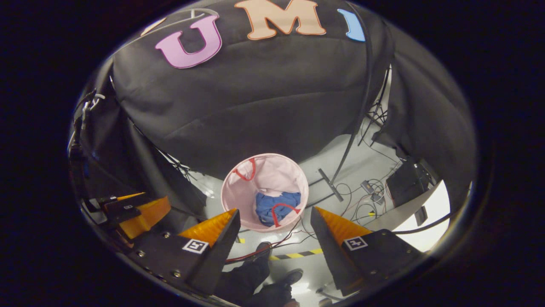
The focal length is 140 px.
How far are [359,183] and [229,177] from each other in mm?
940

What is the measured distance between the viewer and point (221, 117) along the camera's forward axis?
60.1 cm

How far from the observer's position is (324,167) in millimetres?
1066

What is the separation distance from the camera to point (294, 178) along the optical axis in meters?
0.679

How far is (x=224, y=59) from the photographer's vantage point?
394mm

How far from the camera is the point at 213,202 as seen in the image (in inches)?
41.30

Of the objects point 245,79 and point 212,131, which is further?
point 212,131

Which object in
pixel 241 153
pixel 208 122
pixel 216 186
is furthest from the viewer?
pixel 216 186

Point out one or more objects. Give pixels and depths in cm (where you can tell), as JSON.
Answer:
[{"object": "yellow-and-black tape strip", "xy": [296, 256], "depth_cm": 65.0}, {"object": "black box", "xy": [404, 181]}, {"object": "pale grey floor", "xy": [325, 160], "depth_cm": 110.3}]

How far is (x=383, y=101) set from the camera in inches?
33.02

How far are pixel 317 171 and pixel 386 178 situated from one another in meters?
0.638

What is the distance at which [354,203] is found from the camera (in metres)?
0.832

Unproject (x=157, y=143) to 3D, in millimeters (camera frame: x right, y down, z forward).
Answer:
(-656, -83, 561)

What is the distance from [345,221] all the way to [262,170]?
2.122ft

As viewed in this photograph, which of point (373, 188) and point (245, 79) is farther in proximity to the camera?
point (373, 188)

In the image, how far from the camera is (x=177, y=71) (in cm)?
35.6

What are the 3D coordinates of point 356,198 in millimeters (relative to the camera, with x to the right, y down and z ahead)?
(622, 354, 846)

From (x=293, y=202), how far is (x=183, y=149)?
756 millimetres
